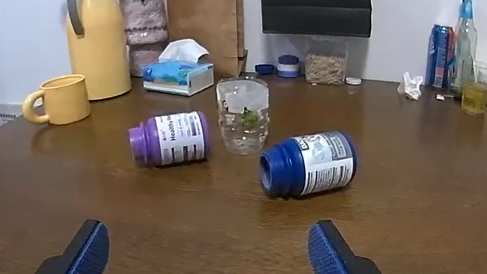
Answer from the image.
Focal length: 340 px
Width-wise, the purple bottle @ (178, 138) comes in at 6.1 centimetres.
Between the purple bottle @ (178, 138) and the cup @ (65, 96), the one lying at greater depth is the cup.
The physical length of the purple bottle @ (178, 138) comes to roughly 9.8 centimetres.
